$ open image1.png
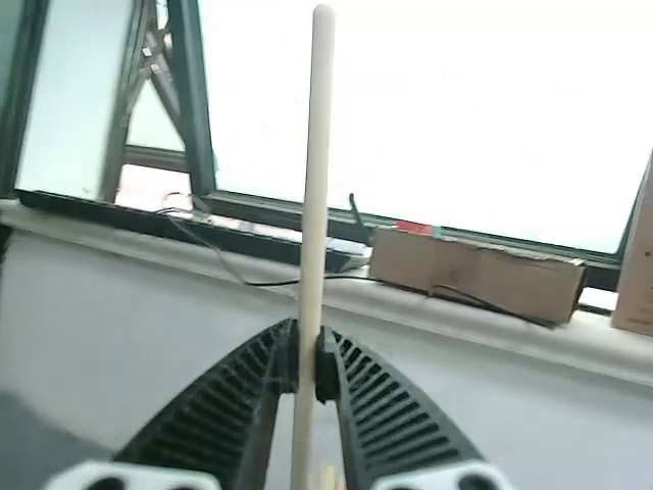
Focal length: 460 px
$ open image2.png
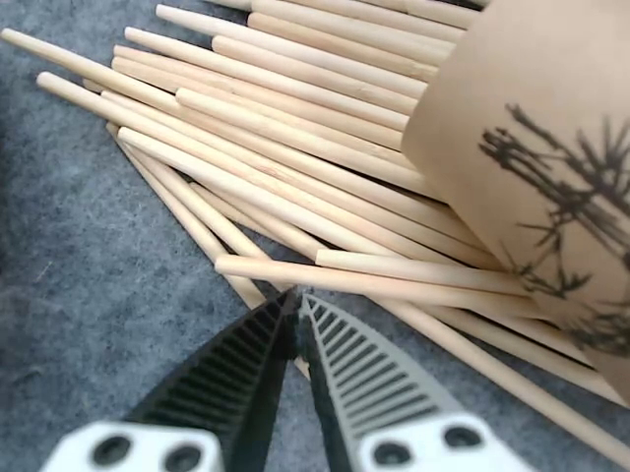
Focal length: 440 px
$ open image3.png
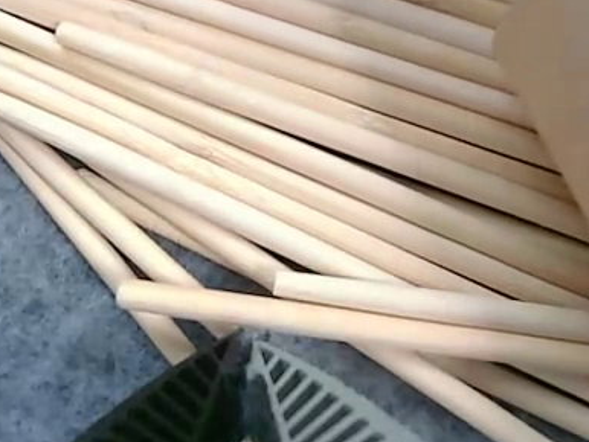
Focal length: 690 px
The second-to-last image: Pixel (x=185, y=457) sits 2.7 inches from the camera.
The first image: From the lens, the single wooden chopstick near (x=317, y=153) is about 4.2 inches away.
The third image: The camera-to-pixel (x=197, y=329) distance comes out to 5.3 inches.
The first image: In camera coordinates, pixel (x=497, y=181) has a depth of 28.8 inches.
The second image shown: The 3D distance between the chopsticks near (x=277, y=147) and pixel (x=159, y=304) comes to 2.4 inches.
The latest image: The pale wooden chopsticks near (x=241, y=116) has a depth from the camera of 5.1 inches.
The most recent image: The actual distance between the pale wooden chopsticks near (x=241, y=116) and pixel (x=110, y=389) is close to 2.3 inches.
